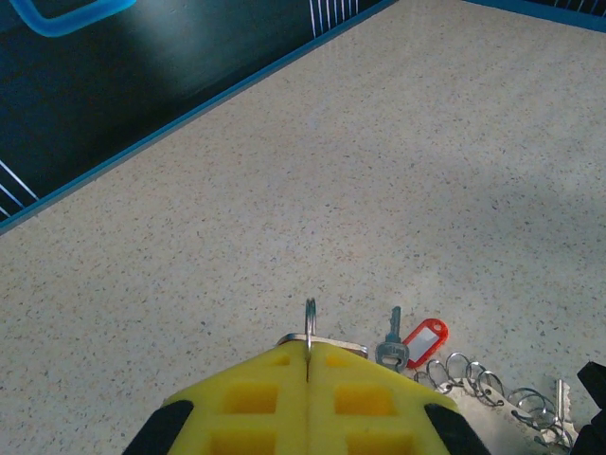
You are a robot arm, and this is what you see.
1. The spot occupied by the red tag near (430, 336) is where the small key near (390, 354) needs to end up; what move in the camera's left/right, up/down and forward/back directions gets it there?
3.3 cm right, then 1.3 cm up, then 0.5 cm forward.
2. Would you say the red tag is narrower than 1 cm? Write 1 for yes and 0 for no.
0
